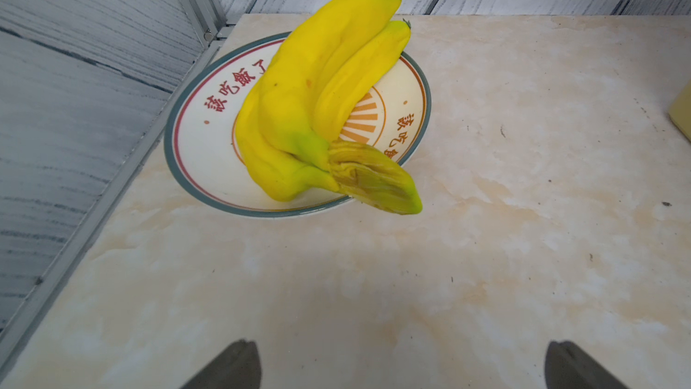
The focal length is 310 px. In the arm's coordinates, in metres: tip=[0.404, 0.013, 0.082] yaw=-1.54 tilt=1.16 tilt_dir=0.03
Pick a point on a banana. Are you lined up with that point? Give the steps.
Banana: pixel (370, 63)
Going straight down, the gripper lands at: (394, 388)
Gap right in the image ≈ -0.016 m
Gap up in the image ≈ 0.196 m
Image right, in the arm's axes = (cos(yaw), sin(yaw)) = (cos(-1.54), sin(-1.54)) = (0.031, -1.000)
Image up, in the arm's axes = (-sin(yaw), cos(yaw)) = (1.000, 0.031)
Move = gap right × image right + gap up × image up = -0.016 × (0.031, -1.000) + 0.196 × (1.000, 0.031) = (0.196, 0.022) m
New position = tip + move = (0.404, 0.013) + (0.196, 0.022) = (0.600, 0.035) m
Distance to move = √(0.196² + 0.022²) = 0.197 m
Lined up (within 0.02 m)? 0.197 ≥ 0.02, so no
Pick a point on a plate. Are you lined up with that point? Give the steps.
Plate: pixel (386, 123)
Going straight down, the gripper lands at: (394, 388)
Gap right in the image ≈ -0.004 m
Gap up in the image ≈ 0.164 m
Image right, in the arm's axes = (cos(yaw), sin(yaw)) = (cos(-1.54), sin(-1.54)) = (0.031, -1.000)
Image up, in the arm's axes = (-sin(yaw), cos(yaw)) = (1.000, 0.031)
Move = gap right × image right + gap up × image up = -0.004 × (0.031, -1.000) + 0.164 × (1.000, 0.031) = (0.164, 0.009) m
New position = tip + move = (0.404, 0.013) + (0.164, 0.009) = (0.568, 0.022) m
Distance to move = √(0.164² + 0.009²) = 0.164 m
Lined up (within 0.02 m)? 0.164 ≥ 0.02, so no
